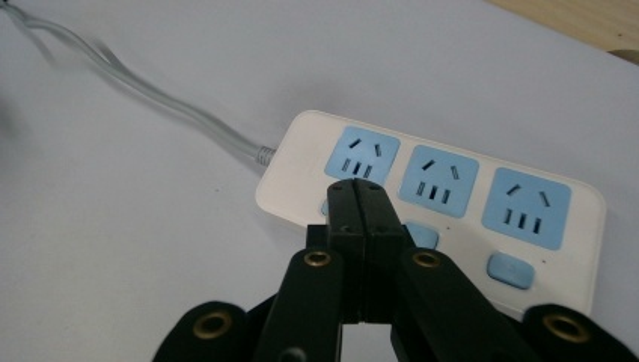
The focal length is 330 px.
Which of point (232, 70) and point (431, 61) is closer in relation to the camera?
point (431, 61)

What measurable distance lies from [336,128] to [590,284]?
136mm

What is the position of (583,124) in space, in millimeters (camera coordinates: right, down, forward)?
(153, -33, 186)

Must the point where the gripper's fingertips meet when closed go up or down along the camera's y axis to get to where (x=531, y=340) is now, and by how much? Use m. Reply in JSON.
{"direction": "down", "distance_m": 0.019}

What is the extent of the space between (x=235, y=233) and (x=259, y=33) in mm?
172

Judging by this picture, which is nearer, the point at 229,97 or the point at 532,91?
the point at 532,91

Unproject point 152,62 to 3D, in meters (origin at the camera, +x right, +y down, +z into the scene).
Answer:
(-0.147, -0.107, 0.290)

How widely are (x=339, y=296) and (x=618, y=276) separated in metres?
0.170

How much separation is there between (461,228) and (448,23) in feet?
0.537

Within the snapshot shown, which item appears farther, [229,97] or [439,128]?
[229,97]

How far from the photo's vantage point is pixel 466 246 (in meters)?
0.147

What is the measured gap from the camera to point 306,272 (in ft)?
0.222

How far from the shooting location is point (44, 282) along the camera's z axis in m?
0.220

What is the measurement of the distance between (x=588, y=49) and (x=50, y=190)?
0.393 m

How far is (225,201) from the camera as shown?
0.217 metres

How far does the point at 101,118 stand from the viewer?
0.274m

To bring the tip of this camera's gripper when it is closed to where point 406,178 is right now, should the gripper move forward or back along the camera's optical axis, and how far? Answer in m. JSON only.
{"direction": "forward", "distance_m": 0.053}

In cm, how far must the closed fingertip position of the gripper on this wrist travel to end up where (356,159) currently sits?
6.7

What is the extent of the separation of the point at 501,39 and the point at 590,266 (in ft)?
0.514

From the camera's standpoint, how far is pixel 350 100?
0.228 meters

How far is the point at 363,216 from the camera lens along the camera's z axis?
0.086 meters

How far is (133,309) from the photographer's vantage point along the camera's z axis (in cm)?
19.9

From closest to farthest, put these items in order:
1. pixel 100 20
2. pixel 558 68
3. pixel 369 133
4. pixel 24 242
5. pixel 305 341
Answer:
1. pixel 305 341
2. pixel 369 133
3. pixel 558 68
4. pixel 24 242
5. pixel 100 20

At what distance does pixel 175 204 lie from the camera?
22.4 cm

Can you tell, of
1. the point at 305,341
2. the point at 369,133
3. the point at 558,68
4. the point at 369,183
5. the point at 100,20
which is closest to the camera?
the point at 305,341

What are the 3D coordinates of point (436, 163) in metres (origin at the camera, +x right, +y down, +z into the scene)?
(0.061, -0.009, 0.168)

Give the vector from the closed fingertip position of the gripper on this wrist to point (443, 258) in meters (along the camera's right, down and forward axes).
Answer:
(0.019, 0.009, -0.040)
